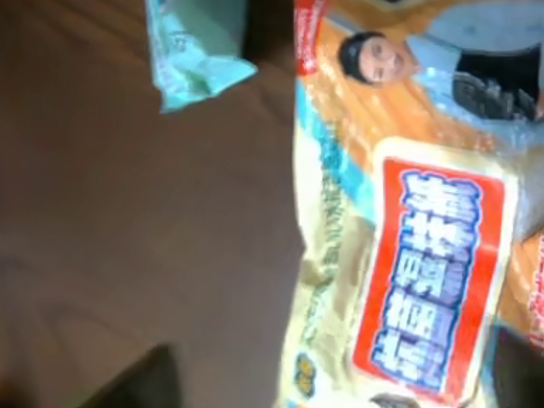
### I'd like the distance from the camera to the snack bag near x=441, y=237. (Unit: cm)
15 cm

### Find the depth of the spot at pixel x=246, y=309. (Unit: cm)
26 cm

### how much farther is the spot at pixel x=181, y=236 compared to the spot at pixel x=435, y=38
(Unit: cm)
15 cm

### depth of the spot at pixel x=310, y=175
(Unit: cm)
16 cm

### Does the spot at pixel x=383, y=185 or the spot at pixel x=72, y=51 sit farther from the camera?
The spot at pixel x=72, y=51

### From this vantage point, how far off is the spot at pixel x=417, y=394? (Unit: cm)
16 cm

